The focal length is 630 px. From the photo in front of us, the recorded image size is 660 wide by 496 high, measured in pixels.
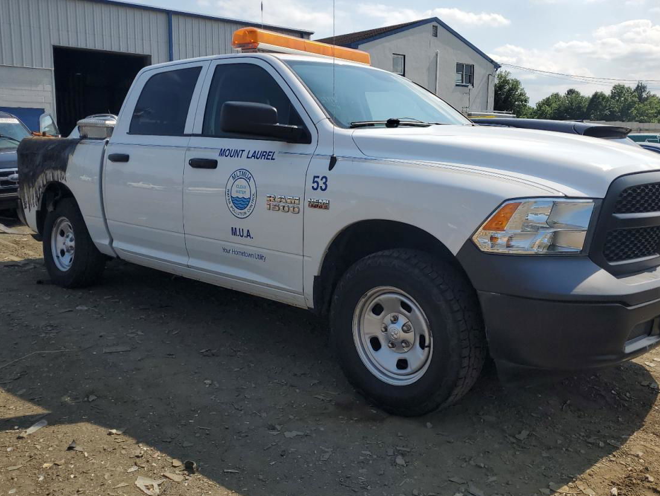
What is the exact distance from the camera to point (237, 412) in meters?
3.50

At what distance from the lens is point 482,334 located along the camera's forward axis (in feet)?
10.2

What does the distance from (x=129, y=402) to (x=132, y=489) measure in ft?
2.94

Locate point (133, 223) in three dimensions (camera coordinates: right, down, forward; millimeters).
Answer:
(-1563, -198, 5014)

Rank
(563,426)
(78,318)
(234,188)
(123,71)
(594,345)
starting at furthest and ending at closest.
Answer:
(123,71) → (78,318) → (234,188) → (563,426) → (594,345)

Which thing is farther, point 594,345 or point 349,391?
point 349,391

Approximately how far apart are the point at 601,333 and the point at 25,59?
70.2ft

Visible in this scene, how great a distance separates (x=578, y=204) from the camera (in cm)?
285

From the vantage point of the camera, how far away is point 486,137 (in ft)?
11.4

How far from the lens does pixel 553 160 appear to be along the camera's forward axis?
302 centimetres

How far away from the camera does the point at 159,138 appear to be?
4827 millimetres

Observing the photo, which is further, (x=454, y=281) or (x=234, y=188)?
(x=234, y=188)

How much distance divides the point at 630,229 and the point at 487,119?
580 centimetres

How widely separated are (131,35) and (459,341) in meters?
21.6

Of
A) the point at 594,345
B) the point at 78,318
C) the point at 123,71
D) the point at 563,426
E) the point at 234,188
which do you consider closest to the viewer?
the point at 594,345

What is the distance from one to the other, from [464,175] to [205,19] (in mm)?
22146

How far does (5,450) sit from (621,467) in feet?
9.70

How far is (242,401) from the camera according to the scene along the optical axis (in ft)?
11.9

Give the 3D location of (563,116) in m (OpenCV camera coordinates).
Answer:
(28.00, -15.68, 74.00)

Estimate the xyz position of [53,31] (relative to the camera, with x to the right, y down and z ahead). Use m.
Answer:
(-8.92, -7.00, 20.31)

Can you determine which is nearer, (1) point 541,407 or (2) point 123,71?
(1) point 541,407

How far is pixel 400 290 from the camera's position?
3219mm

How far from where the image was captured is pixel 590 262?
112 inches
